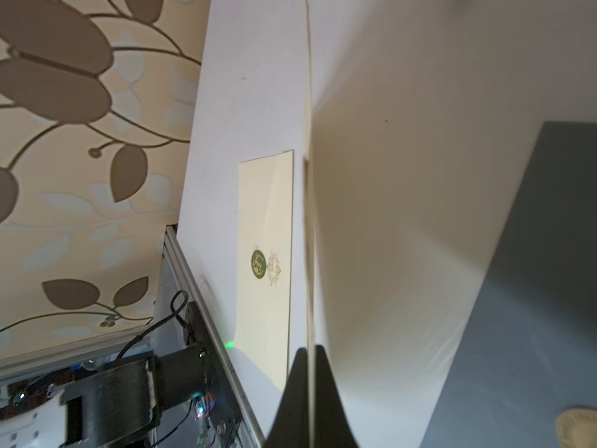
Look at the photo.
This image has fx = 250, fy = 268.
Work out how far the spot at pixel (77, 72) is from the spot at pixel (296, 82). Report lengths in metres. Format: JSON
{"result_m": 0.385}
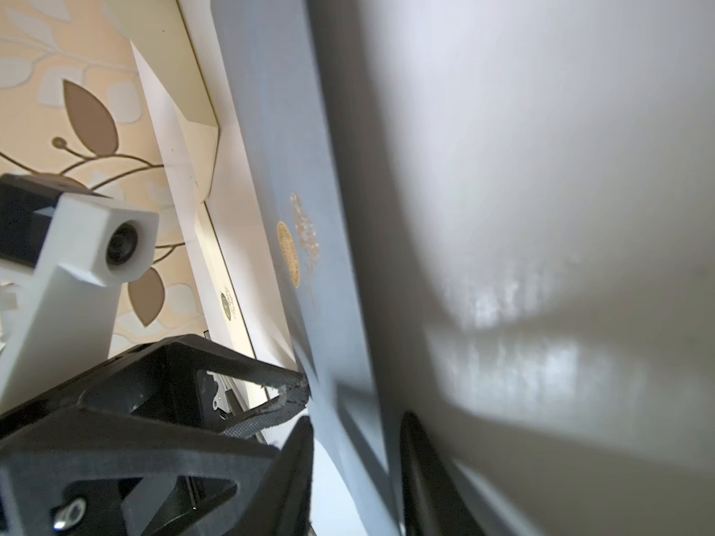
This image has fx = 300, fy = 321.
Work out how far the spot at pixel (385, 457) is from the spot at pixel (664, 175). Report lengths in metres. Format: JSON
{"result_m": 0.096}
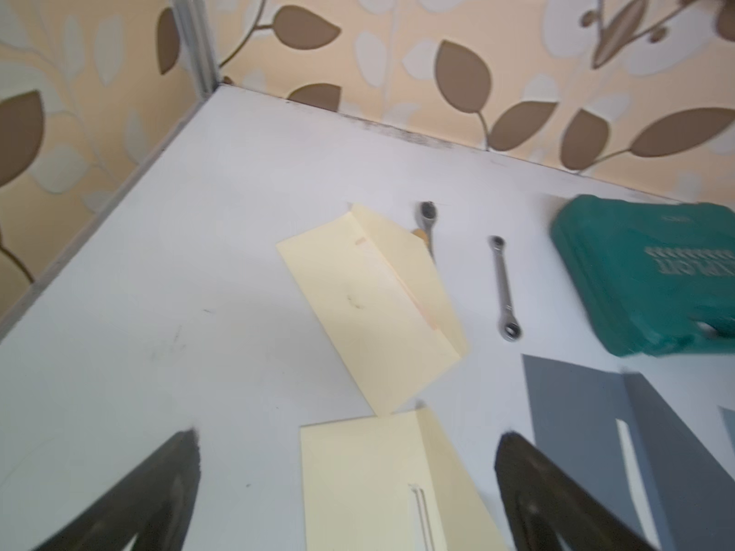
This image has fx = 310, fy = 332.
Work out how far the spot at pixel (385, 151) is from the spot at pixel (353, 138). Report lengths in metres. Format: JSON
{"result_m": 0.056}
